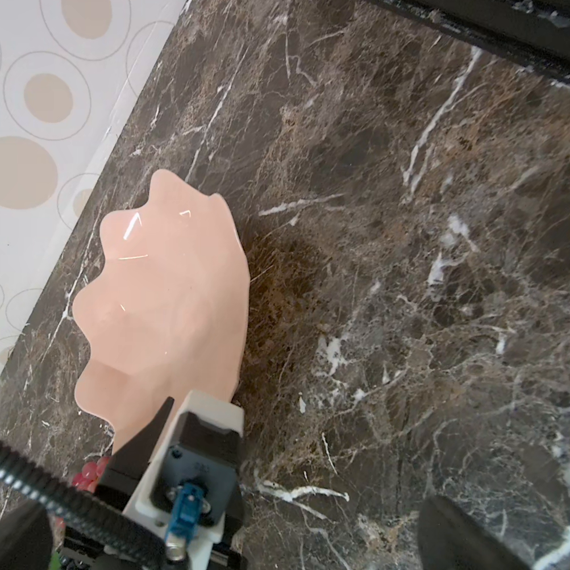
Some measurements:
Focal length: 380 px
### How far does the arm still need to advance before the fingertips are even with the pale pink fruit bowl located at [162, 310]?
0.284 m.

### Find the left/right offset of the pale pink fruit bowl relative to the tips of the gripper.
0.071 m to the left.

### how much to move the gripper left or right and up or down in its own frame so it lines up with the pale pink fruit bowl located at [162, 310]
0.071 m to the left, then 0.096 m down.

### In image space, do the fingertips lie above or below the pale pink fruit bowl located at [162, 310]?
Below.

